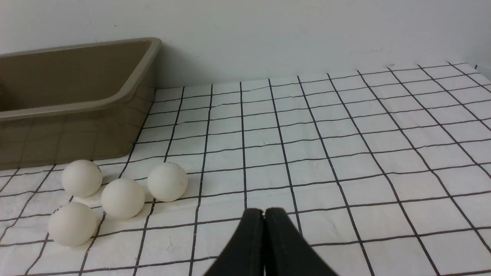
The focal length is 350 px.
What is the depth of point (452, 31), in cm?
54.1
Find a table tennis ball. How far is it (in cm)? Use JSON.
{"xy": [167, 176], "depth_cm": 34.9}
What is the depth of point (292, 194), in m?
0.351
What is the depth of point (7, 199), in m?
0.395
